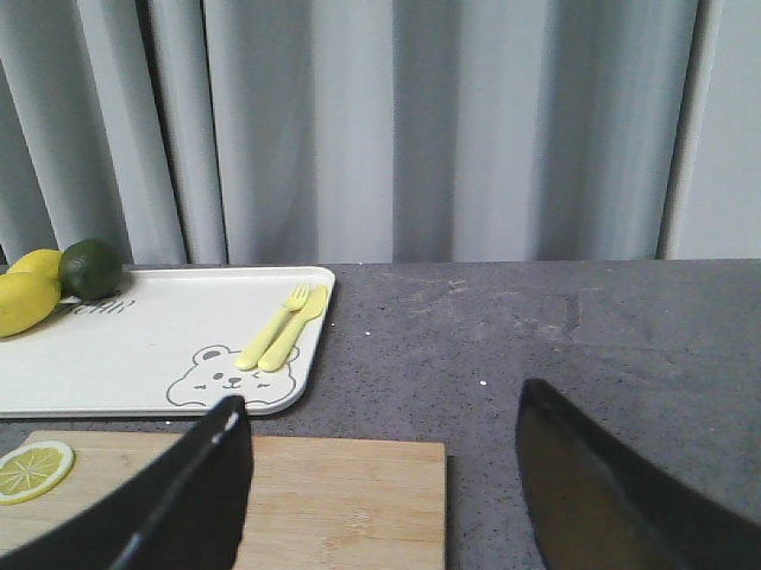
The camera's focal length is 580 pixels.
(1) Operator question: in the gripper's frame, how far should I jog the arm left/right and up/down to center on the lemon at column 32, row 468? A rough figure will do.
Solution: 25 cm left / 21 cm down
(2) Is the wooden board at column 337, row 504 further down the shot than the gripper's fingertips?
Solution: yes
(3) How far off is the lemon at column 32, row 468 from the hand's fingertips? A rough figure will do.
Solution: 41 cm
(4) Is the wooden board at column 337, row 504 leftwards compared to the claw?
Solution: yes
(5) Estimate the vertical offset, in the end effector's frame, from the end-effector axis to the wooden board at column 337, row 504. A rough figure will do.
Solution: 20 cm down
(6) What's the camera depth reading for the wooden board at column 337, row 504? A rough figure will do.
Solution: 38 cm
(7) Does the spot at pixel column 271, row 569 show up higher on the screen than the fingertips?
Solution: no
